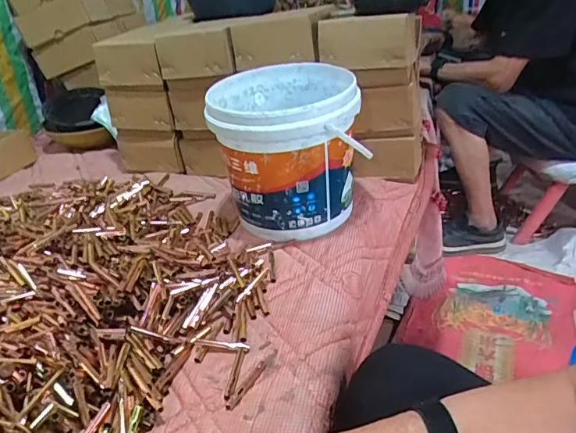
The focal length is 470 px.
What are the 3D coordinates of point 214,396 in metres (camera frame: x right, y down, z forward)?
(-0.071, 0.174, 0.458)

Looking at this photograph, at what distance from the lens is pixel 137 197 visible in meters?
0.776

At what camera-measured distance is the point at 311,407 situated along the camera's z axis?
43.8 centimetres

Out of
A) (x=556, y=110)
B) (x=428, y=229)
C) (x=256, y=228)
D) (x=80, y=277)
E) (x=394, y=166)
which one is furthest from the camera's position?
(x=556, y=110)

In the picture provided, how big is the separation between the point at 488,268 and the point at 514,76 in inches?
20.99

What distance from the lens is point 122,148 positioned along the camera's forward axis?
89.5 cm

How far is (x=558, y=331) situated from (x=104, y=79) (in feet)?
3.691

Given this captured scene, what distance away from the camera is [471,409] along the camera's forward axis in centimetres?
35.5

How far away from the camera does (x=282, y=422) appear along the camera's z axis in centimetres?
42.0

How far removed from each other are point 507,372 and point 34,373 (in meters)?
0.949

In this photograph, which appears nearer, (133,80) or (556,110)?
(133,80)

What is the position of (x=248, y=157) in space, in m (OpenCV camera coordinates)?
(-0.050, -0.075, 0.603)

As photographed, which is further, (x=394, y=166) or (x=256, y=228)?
(x=394, y=166)

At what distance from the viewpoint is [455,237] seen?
1401 millimetres

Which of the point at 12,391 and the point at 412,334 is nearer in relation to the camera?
the point at 12,391

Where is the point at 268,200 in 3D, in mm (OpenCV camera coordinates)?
(-26, -22, 639)

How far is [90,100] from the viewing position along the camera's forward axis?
102.8 centimetres

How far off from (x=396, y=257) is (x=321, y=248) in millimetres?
151

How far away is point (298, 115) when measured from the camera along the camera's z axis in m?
0.562

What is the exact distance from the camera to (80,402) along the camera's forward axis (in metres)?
0.428

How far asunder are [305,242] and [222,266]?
0.124m

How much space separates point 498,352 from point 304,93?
0.747 metres

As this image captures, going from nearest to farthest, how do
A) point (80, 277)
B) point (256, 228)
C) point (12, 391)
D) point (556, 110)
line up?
point (12, 391) < point (80, 277) < point (256, 228) < point (556, 110)
